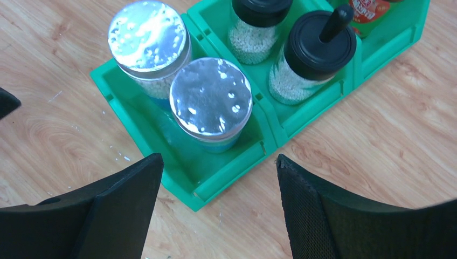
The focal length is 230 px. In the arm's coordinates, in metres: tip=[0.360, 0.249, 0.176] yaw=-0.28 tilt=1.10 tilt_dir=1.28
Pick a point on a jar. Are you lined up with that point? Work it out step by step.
Jar: pixel (210, 91)
Where the gripper would land if it went straight down: (217, 169)
Error right in the picture ~ -0.005 m
Error up in the picture ~ 0.044 m
Picture right, in the arm's axes = (cos(yaw), sin(yaw)) = (cos(-0.28), sin(-0.28)) = (0.961, -0.276)
Picture up, in the arm's axes = (-sin(yaw), cos(yaw)) = (0.276, 0.961)
Move = error right * picture right + error up * picture up = -0.005 * (0.961, -0.276) + 0.044 * (0.276, 0.961) = (0.007, 0.044) m
New position = tip + move = (0.360, 0.249) + (0.007, 0.044) = (0.367, 0.293) m
Length of the move = sqrt(0.007**2 + 0.044**2) = 0.045 m
Lined up (within 0.02 m)? 0.045 >= 0.02, so no
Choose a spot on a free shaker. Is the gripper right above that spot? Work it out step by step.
Free shaker: pixel (318, 49)
Where the gripper would land if it went straight down: (217, 169)
Error right in the picture ~ 0.089 m
Error up in the picture ~ 0.102 m
Picture right, in the arm's axes = (cos(yaw), sin(yaw)) = (cos(-0.28), sin(-0.28)) = (0.961, -0.276)
Picture up, in the arm's axes = (-sin(yaw), cos(yaw)) = (0.276, 0.961)
Move = error right * picture right + error up * picture up = 0.089 * (0.961, -0.276) + 0.102 * (0.276, 0.961) = (0.114, 0.073) m
New position = tip + move = (0.360, 0.249) + (0.114, 0.073) = (0.474, 0.322) m
Length of the move = sqrt(0.114**2 + 0.073**2) = 0.135 m
Lined up (within 0.02 m)? 0.135 >= 0.02, so no
